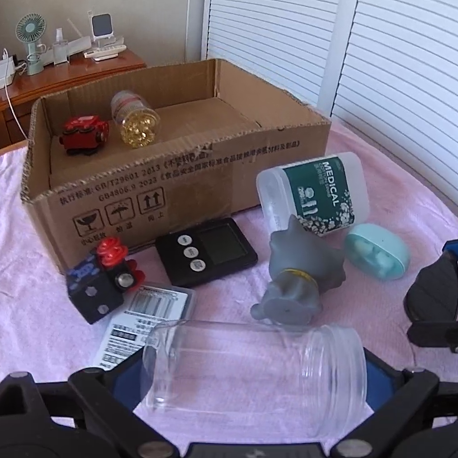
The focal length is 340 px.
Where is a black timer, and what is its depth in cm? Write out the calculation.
Pixel: (202, 254)
Endpoints: (164, 265), (246, 239)
Apparent size = sqrt((246 - 164)**2 + (265 - 239)**2) = 86 px
Real size ~ 6.8 cm
Depth = focal length * real size / apparent size = 340 * 6.8 / 86 = 26.9 cm
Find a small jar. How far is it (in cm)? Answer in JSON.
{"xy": [139, 123], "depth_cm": 32.1}
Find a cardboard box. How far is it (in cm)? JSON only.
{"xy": [229, 125], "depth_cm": 38.3}
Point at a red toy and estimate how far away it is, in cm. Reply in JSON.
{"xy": [83, 133], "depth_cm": 30.7}
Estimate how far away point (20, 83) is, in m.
0.701
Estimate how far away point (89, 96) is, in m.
0.349
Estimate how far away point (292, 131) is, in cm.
25.4
